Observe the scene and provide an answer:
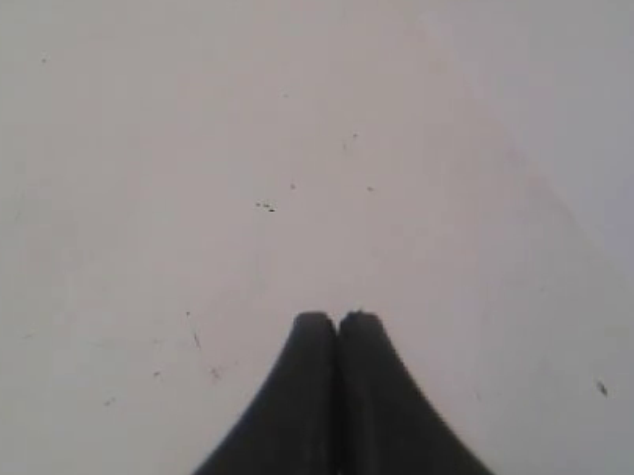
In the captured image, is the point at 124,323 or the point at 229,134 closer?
the point at 124,323

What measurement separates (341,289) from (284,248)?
0.031 m

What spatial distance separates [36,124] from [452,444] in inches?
13.20

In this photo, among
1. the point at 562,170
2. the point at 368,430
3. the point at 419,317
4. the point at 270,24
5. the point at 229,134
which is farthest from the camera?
the point at 270,24

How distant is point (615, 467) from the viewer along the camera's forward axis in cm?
24.1

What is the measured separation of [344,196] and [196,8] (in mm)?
180

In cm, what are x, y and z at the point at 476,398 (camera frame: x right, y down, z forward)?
(5.2, 5.2, 25.8)

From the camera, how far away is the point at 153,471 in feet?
0.821

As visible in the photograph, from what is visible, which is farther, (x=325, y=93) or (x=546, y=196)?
(x=325, y=93)

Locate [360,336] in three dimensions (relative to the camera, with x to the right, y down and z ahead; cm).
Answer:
(0.6, 1.4, 11.0)

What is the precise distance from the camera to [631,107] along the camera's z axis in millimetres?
352

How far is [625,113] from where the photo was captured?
350mm

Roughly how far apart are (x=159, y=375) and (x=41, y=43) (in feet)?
0.775

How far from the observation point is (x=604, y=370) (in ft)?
0.861

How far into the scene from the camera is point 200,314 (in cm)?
28.9

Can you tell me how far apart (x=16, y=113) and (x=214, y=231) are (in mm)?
136

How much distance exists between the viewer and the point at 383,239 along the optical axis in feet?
1.007

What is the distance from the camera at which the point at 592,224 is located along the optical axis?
1.004 feet

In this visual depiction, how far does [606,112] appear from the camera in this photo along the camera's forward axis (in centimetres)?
35.1

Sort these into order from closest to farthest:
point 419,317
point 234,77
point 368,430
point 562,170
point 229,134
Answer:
point 368,430, point 419,317, point 562,170, point 229,134, point 234,77

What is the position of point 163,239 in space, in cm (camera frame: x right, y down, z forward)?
(-6.2, 0.0, 31.6)

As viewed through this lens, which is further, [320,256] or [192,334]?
[320,256]

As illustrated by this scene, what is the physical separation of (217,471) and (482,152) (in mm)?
279
